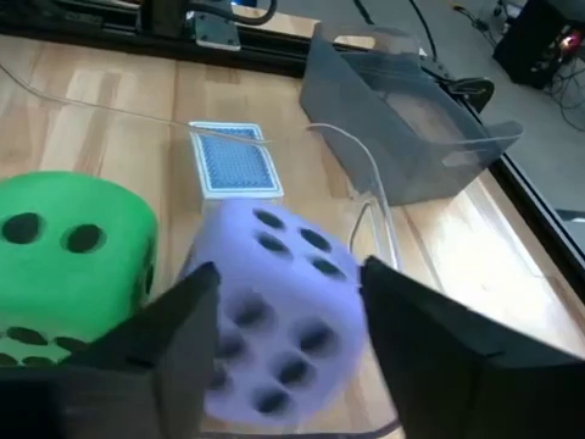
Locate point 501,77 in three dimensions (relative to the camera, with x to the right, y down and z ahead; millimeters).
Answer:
(1483, -1013, 2913)

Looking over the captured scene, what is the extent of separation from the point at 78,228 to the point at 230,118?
0.797 ft

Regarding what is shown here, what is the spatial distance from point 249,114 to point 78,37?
197mm

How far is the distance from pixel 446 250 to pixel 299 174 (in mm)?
145

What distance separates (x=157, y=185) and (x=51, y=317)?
0.172m

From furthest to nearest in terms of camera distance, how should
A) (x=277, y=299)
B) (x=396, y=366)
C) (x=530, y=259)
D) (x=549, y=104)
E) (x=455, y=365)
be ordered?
(x=549, y=104) → (x=530, y=259) → (x=277, y=299) → (x=396, y=366) → (x=455, y=365)

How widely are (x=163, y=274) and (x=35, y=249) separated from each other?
0.107 m

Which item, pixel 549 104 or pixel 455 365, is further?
pixel 549 104

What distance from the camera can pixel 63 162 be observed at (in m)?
0.293

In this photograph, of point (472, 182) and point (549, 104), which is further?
point (549, 104)

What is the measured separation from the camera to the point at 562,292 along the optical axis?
1.198 ft

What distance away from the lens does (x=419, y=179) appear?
354 millimetres

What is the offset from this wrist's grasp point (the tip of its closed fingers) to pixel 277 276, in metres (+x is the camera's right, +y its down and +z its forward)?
(-0.007, 0.002, 0.024)

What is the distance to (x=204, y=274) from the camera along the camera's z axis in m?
0.094

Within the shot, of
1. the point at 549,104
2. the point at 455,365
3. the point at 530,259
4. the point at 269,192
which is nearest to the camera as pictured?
the point at 455,365

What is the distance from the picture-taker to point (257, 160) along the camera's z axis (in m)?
0.334

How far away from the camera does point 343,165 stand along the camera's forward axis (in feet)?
1.274

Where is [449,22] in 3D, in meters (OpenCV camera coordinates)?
(1.326, -1.678, 3.439)

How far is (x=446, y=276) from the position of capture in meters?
0.336

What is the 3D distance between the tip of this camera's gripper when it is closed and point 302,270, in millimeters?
30

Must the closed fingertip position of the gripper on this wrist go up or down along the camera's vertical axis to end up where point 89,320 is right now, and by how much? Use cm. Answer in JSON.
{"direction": "down", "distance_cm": 2.3}

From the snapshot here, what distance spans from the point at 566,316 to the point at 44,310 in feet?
1.256

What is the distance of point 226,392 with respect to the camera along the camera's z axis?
145 mm

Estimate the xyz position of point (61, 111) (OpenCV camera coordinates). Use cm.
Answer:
(-20.3, -9.5, 32.8)

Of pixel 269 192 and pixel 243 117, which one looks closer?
pixel 269 192

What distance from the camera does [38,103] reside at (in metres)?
0.327

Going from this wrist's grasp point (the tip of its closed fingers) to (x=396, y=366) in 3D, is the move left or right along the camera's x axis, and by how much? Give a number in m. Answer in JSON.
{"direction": "right", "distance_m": 0.021}
